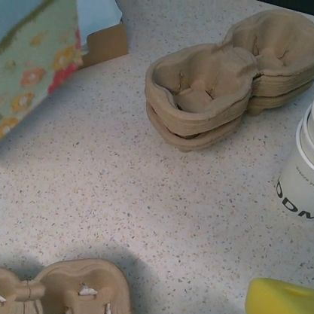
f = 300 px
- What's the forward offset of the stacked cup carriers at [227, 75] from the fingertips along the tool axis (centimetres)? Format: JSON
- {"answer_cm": 28.1}
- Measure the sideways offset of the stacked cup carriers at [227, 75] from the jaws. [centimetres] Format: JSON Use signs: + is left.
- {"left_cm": -12.3}
